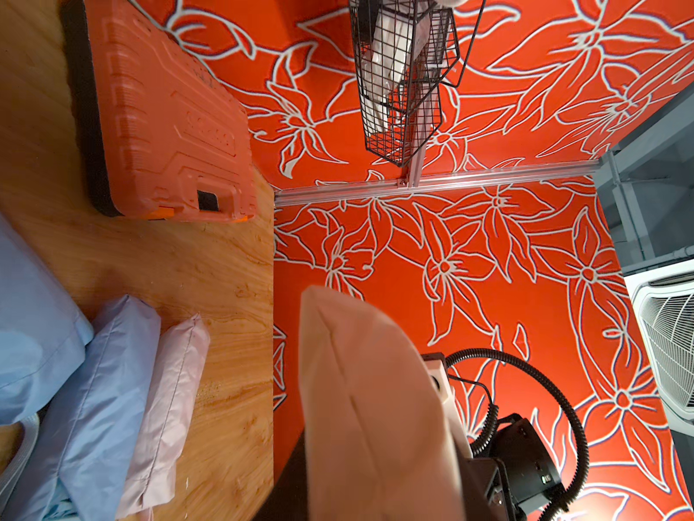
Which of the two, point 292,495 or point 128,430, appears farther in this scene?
point 128,430

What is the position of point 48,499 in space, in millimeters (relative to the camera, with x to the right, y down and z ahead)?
(-198, 149, 223)

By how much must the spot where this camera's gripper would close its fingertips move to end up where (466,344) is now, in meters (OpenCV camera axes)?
(0.302, 0.155, 0.637)

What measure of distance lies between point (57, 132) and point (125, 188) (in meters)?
0.07

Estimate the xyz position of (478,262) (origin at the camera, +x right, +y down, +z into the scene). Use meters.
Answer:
(0.369, 0.006, 0.776)

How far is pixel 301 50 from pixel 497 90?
1.215 ft

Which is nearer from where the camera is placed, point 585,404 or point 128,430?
point 128,430

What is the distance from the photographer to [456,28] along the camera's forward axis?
405 millimetres

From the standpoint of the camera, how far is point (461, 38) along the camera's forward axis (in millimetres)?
422

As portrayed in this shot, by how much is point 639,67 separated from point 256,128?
746 millimetres

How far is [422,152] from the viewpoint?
0.69 metres

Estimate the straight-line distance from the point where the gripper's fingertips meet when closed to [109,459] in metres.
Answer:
0.27

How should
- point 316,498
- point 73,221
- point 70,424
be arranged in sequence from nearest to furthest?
point 316,498 < point 70,424 < point 73,221

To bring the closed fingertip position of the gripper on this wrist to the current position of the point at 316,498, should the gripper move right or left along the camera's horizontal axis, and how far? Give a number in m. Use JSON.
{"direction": "left", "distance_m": 0.017}

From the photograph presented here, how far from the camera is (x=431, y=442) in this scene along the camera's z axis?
0.216ft

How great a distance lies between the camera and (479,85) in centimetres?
52.0

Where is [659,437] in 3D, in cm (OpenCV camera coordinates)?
(72.9, 38.7, 61.4)

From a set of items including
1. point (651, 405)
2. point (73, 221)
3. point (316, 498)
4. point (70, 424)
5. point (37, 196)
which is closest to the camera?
point (316, 498)

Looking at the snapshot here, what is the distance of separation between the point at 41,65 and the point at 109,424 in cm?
28.4

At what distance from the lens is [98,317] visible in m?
0.28

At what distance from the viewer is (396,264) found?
31.94 inches

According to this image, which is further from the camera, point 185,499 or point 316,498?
point 185,499

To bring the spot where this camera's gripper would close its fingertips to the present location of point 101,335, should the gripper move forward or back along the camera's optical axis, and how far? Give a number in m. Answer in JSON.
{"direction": "forward", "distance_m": 0.170}

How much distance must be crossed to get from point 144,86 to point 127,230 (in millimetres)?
141

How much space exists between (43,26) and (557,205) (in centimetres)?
100.4

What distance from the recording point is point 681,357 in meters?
1.50

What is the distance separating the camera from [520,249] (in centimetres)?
76.6
